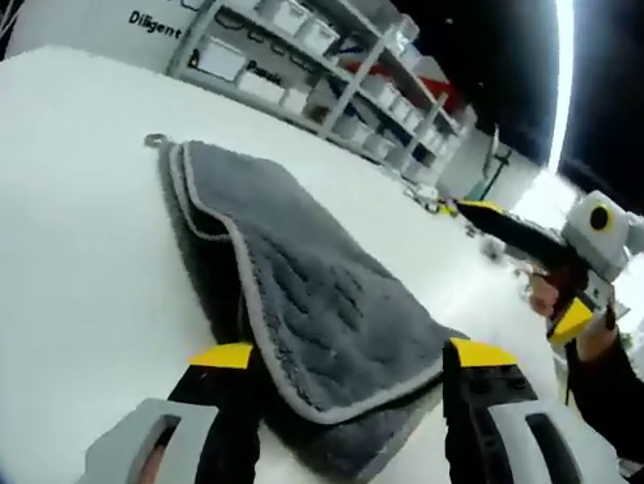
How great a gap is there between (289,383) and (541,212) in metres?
6.544

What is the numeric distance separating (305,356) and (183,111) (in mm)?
510

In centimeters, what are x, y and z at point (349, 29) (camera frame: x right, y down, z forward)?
(22.9, -219.2, 225.2)

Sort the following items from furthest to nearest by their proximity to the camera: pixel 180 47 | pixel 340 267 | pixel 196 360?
pixel 180 47 → pixel 340 267 → pixel 196 360

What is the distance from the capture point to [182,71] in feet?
4.796

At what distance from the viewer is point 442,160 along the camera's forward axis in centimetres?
482.7

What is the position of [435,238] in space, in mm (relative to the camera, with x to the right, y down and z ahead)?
(297, -6, 685)

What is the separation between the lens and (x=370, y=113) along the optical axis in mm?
3632

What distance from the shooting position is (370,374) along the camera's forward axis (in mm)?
132

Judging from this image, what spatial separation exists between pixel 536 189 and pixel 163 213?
21.799ft

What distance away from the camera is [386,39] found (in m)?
2.061

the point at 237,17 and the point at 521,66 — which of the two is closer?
the point at 237,17

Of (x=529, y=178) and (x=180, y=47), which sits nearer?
(x=180, y=47)

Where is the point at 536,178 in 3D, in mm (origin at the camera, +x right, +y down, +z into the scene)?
(4698, -1335, 4656)

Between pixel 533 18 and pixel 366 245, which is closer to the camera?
pixel 366 245

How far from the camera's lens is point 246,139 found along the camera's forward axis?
0.507 metres

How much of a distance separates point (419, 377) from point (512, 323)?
0.429 metres

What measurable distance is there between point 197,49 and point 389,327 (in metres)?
2.399

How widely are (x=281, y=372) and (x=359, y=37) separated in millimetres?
3145

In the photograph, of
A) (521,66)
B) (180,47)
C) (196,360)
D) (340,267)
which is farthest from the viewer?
(521,66)

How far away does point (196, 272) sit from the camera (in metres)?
0.168

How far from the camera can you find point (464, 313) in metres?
0.354

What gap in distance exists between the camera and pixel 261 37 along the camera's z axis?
206.4cm
